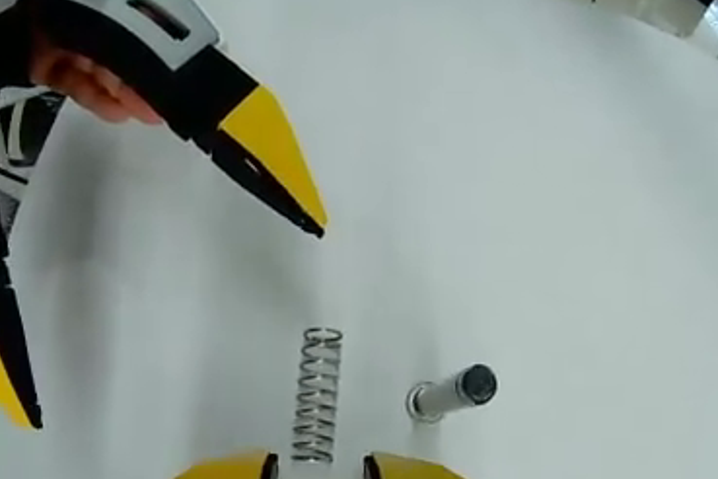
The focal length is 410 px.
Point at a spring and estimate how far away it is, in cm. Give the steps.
Position in the image: (320, 349)
Edge pixels: (312, 462), (322, 328)
Span in the image = sqrt((322 - 312)^2 + (462 - 328)^2) = 134 px
True span ≈ 5.5 cm
Depth = focal length * true span / span in the image = 410 * 5.5 / 134 = 16.8 cm
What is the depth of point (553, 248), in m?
0.188
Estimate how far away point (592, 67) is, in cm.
24.4
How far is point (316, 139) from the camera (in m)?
0.214
